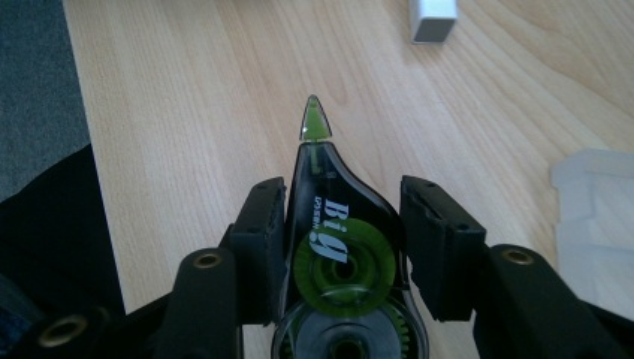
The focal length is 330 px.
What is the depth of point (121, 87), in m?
0.171
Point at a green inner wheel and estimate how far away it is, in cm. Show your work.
Pixel: (340, 247)
Edge pixels: (293, 267), (395, 267)
Span in the image = 395 − 293 = 102 px
Physical span ≈ 2.4 cm
Distance = focal length × physical span ÷ span in the image = 330 × 2.4 ÷ 102 = 7.8 cm
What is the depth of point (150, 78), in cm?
17.2
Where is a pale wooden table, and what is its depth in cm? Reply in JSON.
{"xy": [187, 96], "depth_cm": 16.9}
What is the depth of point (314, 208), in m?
0.081
